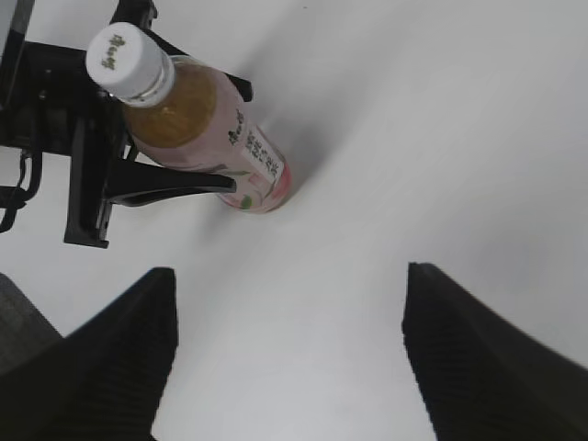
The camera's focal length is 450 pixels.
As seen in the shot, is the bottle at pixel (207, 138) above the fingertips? yes
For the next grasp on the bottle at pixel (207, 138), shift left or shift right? left
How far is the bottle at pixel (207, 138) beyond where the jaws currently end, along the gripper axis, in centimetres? 11.7
